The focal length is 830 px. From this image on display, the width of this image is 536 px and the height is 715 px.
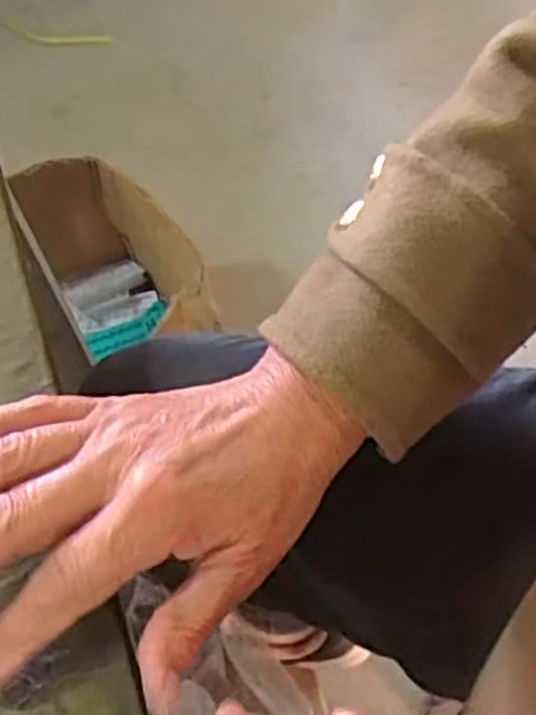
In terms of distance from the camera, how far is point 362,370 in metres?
0.32

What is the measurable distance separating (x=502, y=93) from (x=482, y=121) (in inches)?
0.53

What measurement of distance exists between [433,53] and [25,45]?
0.75 meters

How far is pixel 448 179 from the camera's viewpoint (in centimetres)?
32.4

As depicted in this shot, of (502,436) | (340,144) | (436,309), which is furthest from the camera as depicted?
(340,144)

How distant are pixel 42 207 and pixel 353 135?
613 millimetres

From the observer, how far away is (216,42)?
1.54m

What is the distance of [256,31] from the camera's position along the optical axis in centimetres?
153.1

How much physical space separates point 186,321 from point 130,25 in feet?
3.05

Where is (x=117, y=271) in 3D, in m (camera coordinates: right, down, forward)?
(-0.200, -0.115, 1.101)

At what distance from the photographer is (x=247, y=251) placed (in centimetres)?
138.2

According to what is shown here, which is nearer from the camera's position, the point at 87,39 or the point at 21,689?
the point at 21,689

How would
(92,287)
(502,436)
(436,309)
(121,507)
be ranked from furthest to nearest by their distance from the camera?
(92,287), (502,436), (436,309), (121,507)

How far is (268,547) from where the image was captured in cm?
30.2

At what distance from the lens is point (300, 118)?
1.42 m

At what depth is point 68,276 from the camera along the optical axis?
1096 mm

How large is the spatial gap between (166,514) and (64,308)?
1.174 ft

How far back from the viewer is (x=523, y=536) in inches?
15.63

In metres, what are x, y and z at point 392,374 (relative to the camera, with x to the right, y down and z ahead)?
(0.048, 0.006, 0.319)

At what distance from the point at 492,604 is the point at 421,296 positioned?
0.566 ft

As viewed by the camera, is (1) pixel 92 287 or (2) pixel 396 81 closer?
(1) pixel 92 287

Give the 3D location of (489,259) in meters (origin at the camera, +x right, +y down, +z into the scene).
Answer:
(0.085, -0.038, 0.316)
